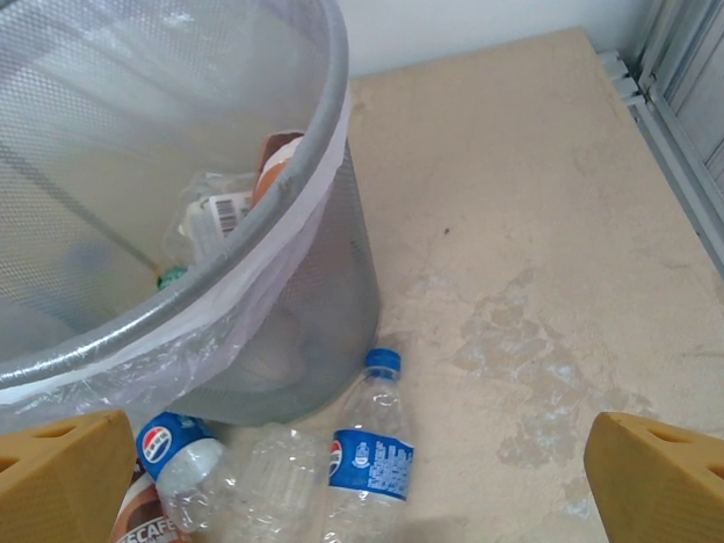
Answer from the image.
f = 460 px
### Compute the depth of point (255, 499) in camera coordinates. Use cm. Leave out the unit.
32.8

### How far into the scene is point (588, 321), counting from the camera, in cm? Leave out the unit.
39.9

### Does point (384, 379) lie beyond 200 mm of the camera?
yes

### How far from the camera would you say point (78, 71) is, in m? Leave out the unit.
0.302

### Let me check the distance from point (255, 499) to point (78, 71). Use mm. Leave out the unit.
322

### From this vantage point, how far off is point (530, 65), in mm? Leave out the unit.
544

